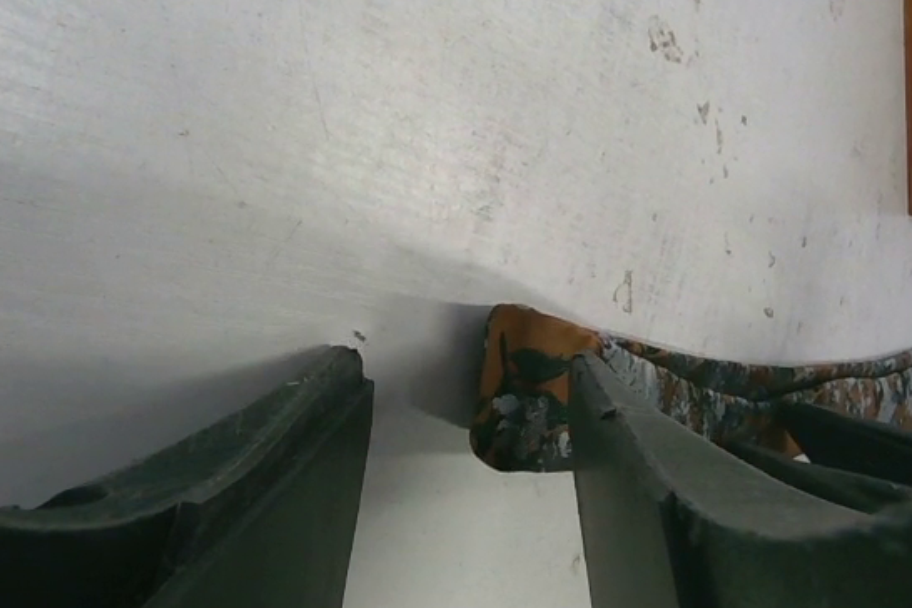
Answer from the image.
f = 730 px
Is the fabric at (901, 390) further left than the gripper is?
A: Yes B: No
B
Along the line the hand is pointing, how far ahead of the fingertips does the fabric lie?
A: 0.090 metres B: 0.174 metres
B
